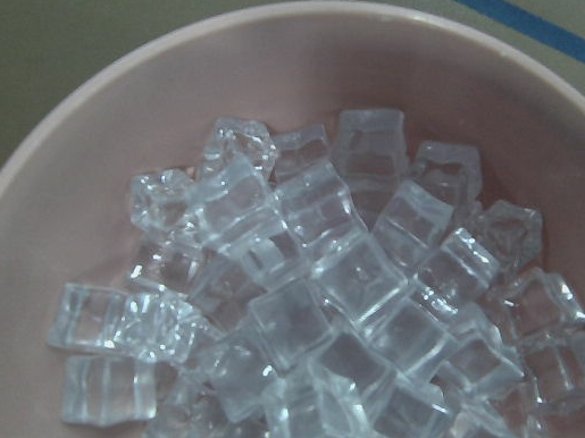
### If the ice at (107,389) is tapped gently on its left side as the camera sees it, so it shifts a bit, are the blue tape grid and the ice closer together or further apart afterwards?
closer together

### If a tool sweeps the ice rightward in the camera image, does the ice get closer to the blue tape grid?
yes

